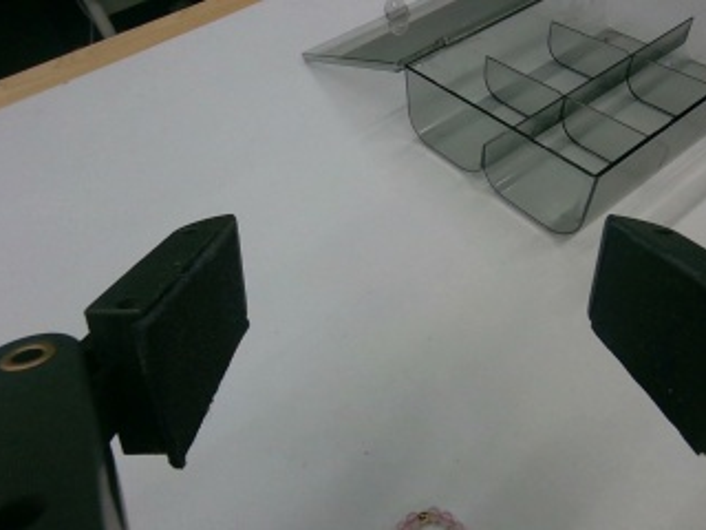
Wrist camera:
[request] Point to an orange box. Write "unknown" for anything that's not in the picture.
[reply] unknown
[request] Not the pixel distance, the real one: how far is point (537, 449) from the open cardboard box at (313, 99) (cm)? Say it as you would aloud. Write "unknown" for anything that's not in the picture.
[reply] unknown
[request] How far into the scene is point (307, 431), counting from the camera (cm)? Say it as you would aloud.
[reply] Eighteen centimetres.
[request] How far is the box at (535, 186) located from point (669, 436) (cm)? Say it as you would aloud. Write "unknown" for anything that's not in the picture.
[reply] Twelve centimetres.
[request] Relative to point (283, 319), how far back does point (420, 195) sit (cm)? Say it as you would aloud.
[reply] Four centimetres.
